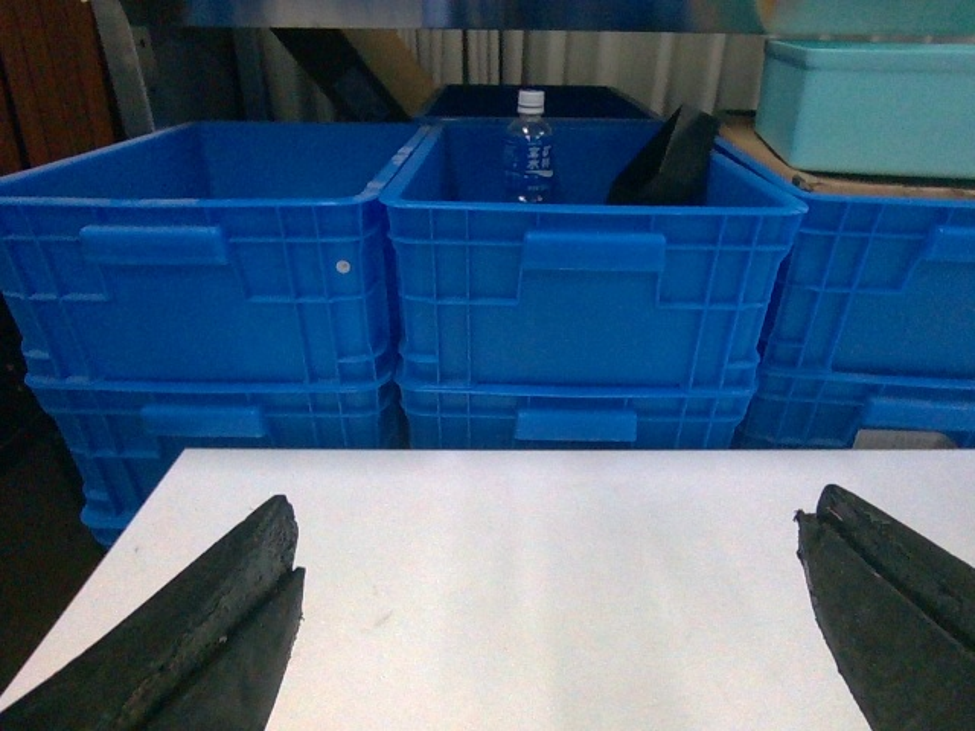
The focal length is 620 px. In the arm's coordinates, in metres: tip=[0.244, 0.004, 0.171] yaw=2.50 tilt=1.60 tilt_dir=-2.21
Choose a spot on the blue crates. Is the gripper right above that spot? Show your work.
Blue crates: pixel (587, 274)
Where the gripper would land: below the image
Offset right in the image ≈ 0.057 m
Offset up in the image ≈ 0.375 m
Image right, in the arm's axes = (cos(yaw), sin(yaw)) = (cos(2.50), sin(2.50)) = (-0.801, 0.598)
Image up, in the arm's axes = (-sin(yaw), cos(yaw)) = (-0.598, -0.801)
Move = offset right × image right + offset up × image up = 0.057 × (-0.801, 0.598) + 0.375 × (-0.598, -0.801) = (-0.270, -0.266) m
Target = tip + move = (0.244, 0.004) + (-0.270, -0.266) = (-0.026, -0.262) m
Distance to move = √((-0.270)² + (-0.266)²) = 0.379 m
Lined up (within 0.02 m)? 0.379 ≥ 0.02, so no
